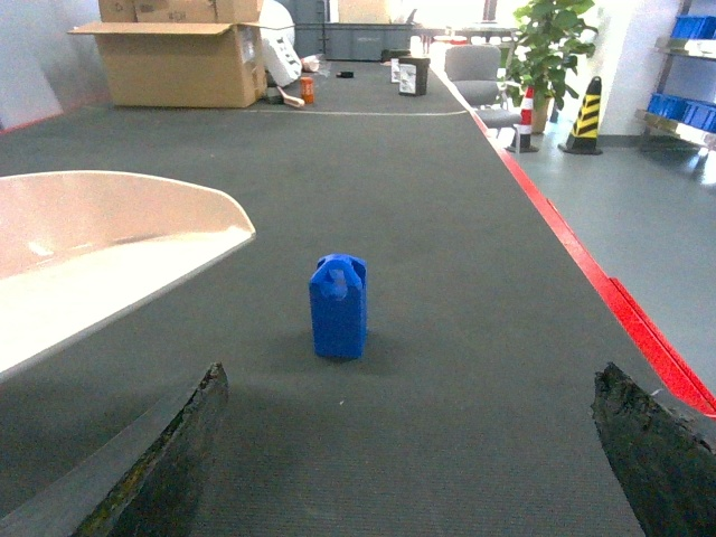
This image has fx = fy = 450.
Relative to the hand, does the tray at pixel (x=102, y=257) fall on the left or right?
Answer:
left
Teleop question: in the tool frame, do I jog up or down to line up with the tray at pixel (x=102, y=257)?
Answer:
down
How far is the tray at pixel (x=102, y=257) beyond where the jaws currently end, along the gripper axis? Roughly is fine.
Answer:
23 cm
